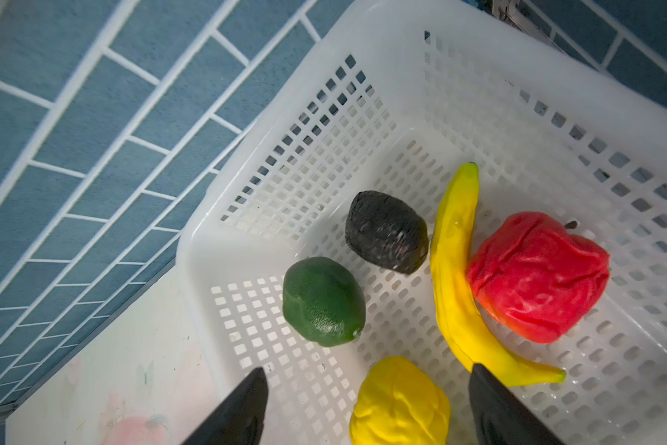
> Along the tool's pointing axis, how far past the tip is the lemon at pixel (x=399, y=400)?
About 38 mm.
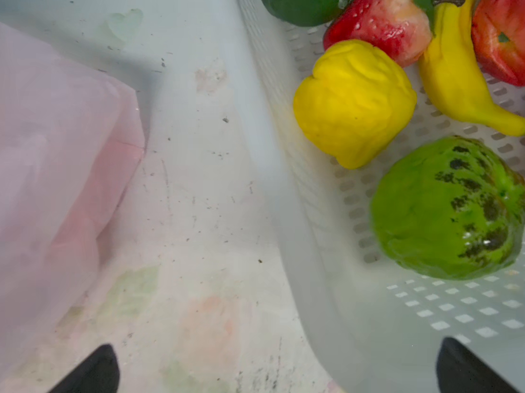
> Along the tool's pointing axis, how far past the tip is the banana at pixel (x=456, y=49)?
About 162 mm.
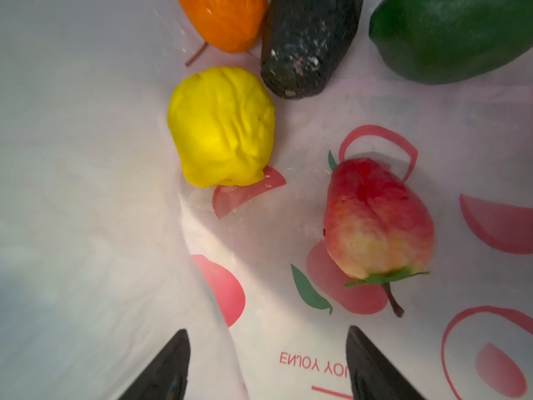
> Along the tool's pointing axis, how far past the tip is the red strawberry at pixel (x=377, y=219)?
About 44 mm.
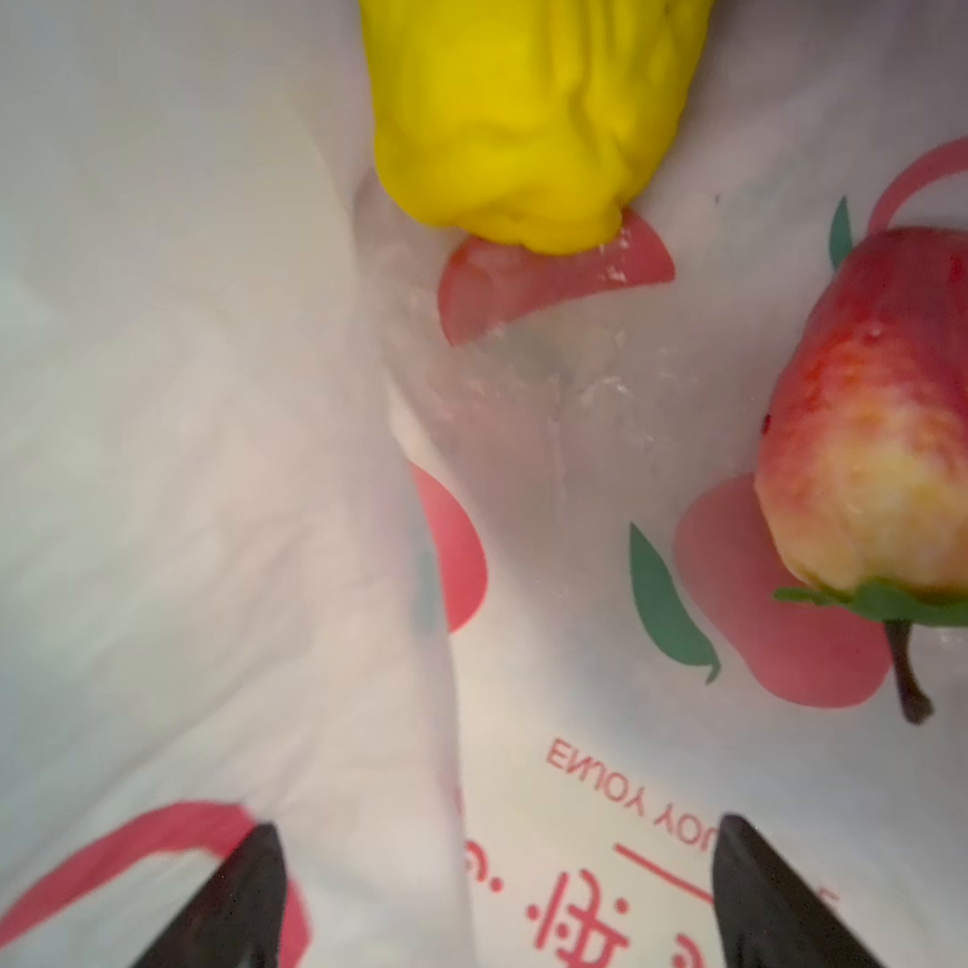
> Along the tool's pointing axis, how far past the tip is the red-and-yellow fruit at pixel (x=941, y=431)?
About 40 mm.
